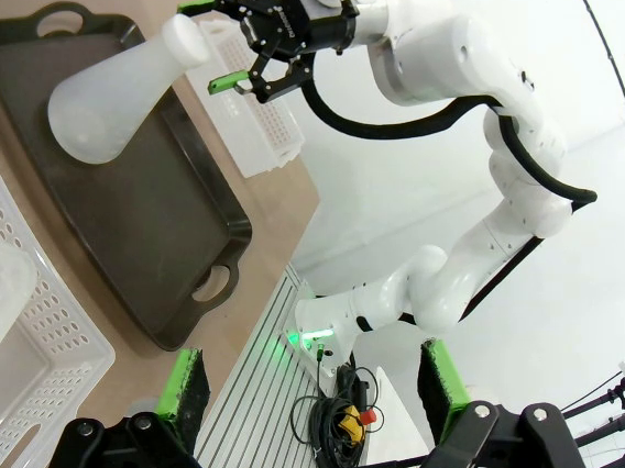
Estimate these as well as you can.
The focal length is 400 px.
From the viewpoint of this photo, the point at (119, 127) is 13.7 inches away.
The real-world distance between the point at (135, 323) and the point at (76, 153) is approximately 7.2 inches.
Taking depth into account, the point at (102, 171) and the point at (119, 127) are 2.7 inches apart.
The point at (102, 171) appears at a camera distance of 15.4 inches.
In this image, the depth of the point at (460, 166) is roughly 62.1 inches.
